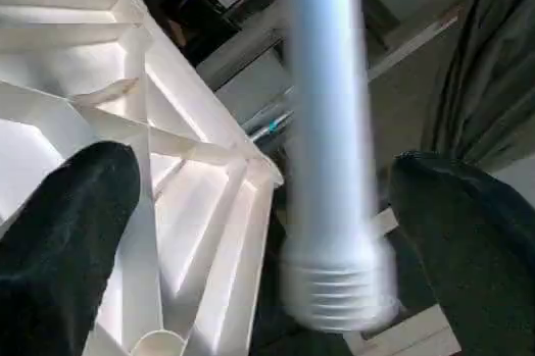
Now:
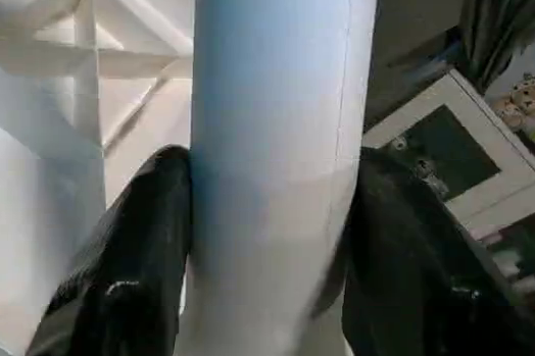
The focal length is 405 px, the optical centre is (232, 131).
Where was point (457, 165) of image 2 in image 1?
[416, 283]
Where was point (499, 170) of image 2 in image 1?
hidden
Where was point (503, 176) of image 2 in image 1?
hidden
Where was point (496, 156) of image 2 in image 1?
hidden
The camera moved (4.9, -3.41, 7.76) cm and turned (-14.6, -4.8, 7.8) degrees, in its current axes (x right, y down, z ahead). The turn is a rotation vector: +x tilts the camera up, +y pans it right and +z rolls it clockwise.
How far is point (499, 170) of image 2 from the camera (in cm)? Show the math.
Same point in image 1: hidden, so can't triangulate
Depth ≈ 103.2 cm
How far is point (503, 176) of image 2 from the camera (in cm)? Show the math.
Same point in image 1: hidden, so can't triangulate
Depth ≈ 102.7 cm
